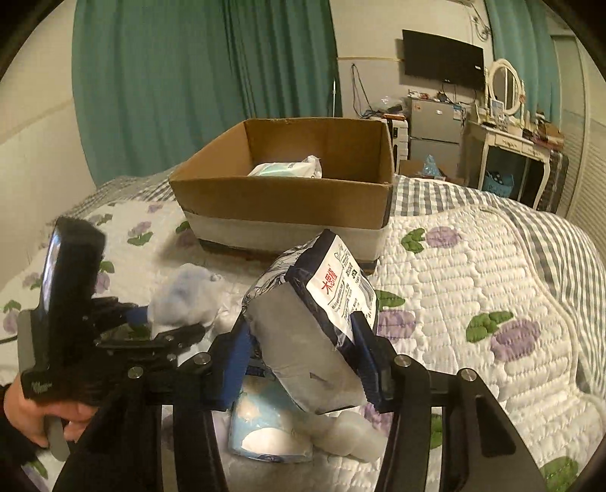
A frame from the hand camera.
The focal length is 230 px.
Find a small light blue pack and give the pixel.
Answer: (264, 427)
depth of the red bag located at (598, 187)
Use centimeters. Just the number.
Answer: Not in the image.
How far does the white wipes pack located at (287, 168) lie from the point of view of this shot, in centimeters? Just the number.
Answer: 28
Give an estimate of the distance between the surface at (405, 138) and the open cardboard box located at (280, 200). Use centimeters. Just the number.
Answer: 156
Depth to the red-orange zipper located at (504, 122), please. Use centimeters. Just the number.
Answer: No red-orange zipper in this image.
